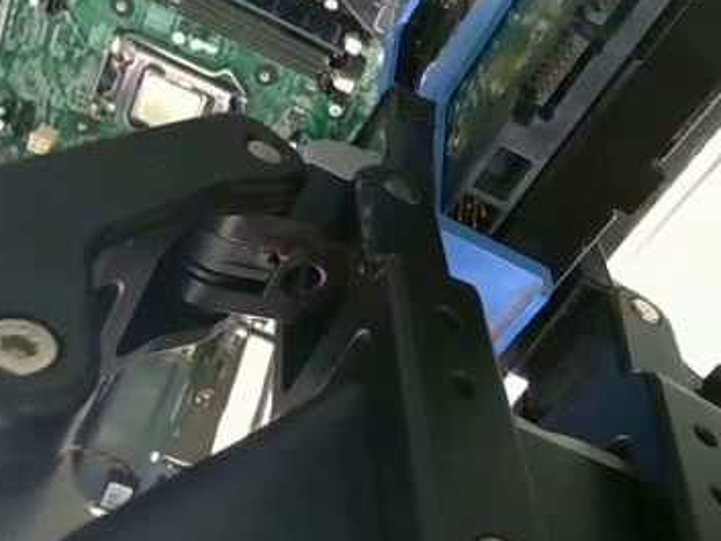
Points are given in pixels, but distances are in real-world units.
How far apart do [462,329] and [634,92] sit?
0.050 m

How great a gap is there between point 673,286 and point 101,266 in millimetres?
457

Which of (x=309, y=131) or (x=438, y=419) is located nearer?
(x=438, y=419)

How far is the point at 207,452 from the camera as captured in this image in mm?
452

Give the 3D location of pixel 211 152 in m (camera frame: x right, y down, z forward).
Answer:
(-0.019, -0.016, 0.107)

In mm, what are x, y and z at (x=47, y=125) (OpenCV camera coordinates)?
(-168, -79, 446)

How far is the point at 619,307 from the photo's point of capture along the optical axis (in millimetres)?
123

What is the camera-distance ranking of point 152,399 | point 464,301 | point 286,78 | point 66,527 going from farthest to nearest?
point 152,399 > point 286,78 > point 464,301 > point 66,527

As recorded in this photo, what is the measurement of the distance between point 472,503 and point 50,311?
0.042 metres

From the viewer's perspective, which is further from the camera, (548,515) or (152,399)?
(152,399)

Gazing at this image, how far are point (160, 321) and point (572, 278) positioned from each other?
0.067m

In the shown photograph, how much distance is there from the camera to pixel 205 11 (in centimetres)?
38.6

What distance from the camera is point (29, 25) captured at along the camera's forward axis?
412mm

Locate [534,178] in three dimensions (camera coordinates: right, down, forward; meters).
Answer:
(0.028, -0.015, 0.129)

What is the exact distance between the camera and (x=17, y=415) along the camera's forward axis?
0.068m

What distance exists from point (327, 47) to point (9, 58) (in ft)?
0.564

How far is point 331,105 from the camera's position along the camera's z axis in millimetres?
412

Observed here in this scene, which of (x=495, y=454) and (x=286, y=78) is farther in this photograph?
(x=286, y=78)

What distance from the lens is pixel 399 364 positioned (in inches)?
3.26

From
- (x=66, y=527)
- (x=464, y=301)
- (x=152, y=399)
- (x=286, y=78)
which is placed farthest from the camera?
(x=152, y=399)

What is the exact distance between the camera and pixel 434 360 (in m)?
0.085

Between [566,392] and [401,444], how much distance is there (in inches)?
2.23

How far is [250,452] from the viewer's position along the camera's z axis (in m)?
0.078
